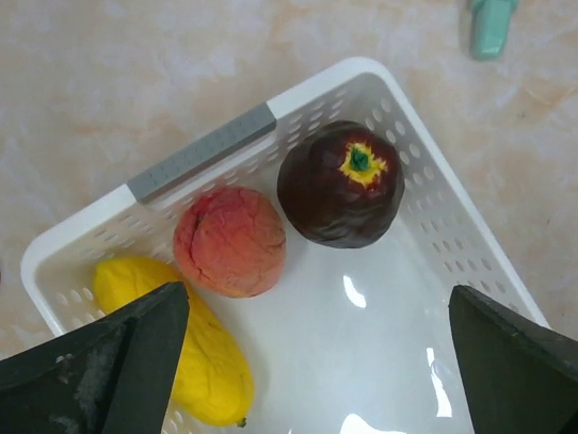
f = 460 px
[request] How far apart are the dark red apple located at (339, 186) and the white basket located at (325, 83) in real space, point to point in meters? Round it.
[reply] About 0.05 metres.
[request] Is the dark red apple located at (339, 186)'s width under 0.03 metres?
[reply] no
